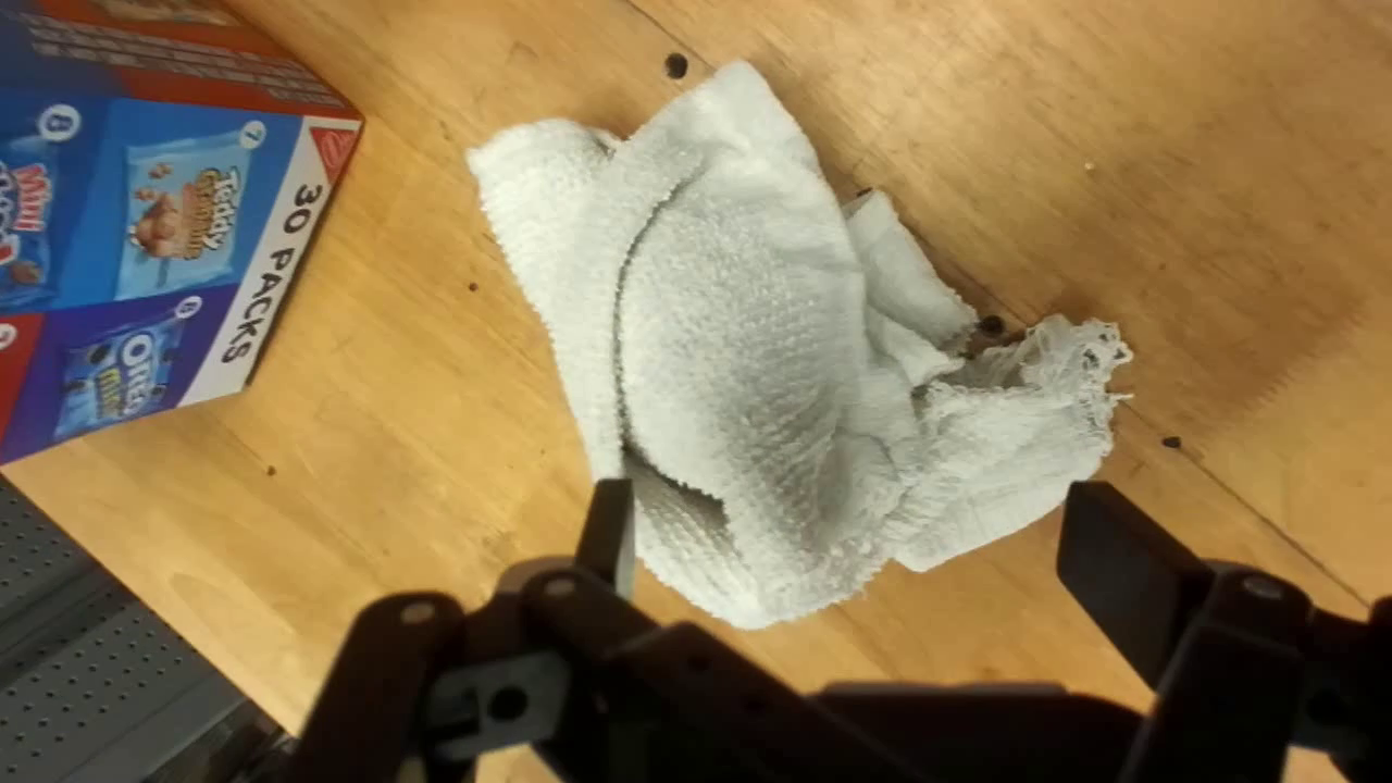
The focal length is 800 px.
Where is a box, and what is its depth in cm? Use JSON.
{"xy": [181, 137], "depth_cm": 27.8}
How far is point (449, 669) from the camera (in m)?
0.102
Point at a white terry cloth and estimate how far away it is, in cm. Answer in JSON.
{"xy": [829, 449], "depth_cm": 25.8}
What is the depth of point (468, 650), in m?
0.108
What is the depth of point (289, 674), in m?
0.472
